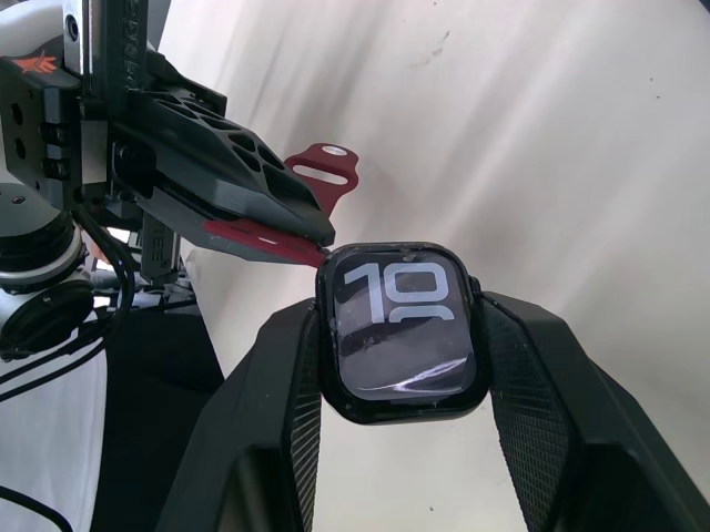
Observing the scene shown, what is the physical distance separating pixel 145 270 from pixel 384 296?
0.370 feet

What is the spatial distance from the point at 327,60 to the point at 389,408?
20.4 centimetres

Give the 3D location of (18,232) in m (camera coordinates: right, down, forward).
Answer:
(-0.185, -0.017, 0.239)

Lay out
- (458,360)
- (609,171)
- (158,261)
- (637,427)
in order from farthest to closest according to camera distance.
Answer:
(158,261), (609,171), (458,360), (637,427)

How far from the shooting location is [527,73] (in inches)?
5.53

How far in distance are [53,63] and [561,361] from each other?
148 millimetres

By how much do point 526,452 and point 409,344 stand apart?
0.03m

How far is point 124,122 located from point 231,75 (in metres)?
0.24

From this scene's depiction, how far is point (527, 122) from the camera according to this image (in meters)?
0.14

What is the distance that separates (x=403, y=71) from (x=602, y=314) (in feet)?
0.42

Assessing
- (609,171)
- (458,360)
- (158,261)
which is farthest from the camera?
(158,261)

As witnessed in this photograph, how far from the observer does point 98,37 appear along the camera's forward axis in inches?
4.52

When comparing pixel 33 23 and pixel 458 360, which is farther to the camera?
pixel 33 23

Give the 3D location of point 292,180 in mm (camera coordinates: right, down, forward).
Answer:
(-16, -21, 113)

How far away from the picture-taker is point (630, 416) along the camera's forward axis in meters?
0.06

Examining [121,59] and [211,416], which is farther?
[121,59]

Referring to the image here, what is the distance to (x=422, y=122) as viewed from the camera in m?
0.17

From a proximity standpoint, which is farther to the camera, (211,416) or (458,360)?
(458,360)

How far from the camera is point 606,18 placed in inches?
4.87

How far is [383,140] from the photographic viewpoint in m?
0.19

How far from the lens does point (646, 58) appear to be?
0.12 metres

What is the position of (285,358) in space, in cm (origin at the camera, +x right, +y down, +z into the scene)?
(-1.1, 1.6, 7.1)

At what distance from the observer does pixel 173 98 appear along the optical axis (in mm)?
132
